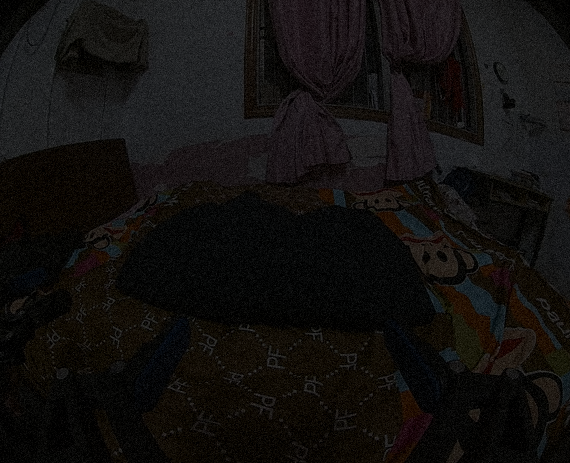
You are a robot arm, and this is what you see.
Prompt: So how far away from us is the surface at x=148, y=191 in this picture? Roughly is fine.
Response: around 142cm

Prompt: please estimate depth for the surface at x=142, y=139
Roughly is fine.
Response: around 128cm

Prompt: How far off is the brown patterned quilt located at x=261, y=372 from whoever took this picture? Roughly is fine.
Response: around 27cm

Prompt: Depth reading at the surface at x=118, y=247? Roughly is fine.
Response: around 69cm

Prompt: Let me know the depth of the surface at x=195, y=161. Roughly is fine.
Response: around 136cm

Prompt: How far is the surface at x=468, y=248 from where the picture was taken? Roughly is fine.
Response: around 67cm

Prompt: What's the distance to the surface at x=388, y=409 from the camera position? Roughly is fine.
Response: around 18cm

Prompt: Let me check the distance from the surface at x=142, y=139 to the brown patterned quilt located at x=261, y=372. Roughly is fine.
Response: around 162cm

